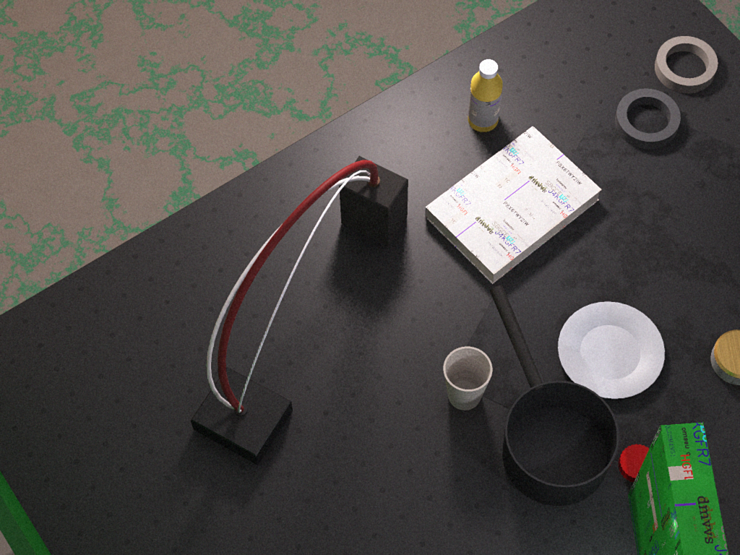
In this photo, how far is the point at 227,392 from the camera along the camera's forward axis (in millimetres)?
2150

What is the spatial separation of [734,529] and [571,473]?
10.10 inches

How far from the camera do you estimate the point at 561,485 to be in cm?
211.0

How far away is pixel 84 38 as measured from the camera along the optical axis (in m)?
3.74

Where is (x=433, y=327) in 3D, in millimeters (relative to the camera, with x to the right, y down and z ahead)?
(104, 82, 2335)

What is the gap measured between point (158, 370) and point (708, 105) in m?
1.06

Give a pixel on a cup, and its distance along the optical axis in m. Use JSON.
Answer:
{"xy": [467, 376], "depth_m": 2.276}

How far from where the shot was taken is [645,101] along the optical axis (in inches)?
99.25

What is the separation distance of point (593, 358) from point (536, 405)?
0.13 m

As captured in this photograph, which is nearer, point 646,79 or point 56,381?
point 56,381

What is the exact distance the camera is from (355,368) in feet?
7.56

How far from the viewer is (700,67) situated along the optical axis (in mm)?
2565

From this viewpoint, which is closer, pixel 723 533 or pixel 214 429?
pixel 723 533

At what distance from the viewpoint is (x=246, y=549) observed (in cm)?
216.9

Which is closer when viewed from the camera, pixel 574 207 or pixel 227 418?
pixel 227 418

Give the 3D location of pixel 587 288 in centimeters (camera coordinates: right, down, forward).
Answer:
(35.8, 1.8, 236.4)

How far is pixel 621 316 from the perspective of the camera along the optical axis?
2328 millimetres

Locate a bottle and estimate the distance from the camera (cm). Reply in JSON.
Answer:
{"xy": [485, 97], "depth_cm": 241.5}

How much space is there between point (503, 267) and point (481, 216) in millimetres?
100
